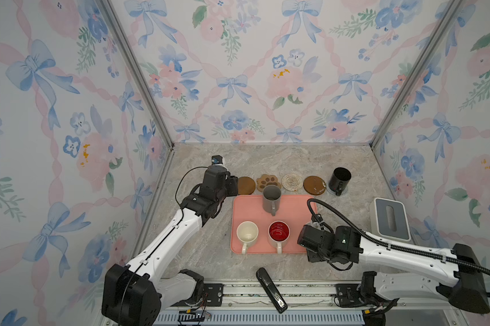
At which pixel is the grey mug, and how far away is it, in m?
(272, 194), 0.909 m
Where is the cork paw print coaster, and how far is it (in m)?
(265, 180), 1.064 m
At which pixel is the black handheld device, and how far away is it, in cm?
(261, 274), 78.1 cm
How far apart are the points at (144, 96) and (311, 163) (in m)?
0.880
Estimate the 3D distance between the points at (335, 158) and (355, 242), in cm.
71.2
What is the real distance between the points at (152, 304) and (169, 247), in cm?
10.7
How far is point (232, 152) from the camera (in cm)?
119.6
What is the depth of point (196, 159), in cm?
116.2
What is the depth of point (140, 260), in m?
0.430
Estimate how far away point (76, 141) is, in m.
0.610
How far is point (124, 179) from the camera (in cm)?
90.5
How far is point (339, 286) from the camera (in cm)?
77.5
